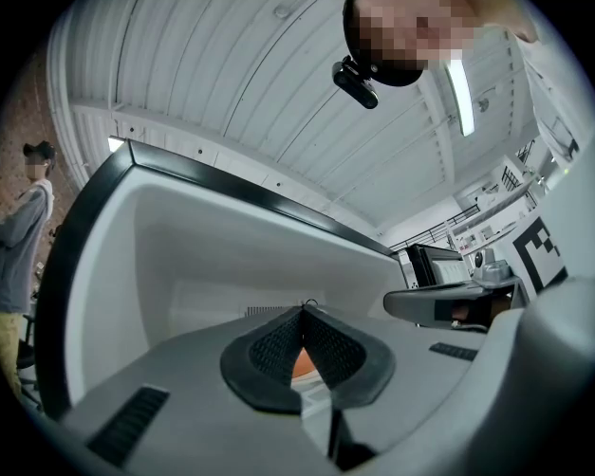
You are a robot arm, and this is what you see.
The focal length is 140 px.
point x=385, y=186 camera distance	220.5 cm
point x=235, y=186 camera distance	8.9 cm
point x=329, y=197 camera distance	229.4 cm
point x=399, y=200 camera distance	253.6 cm
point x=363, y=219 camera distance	286.6 cm
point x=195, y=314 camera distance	18.2 cm
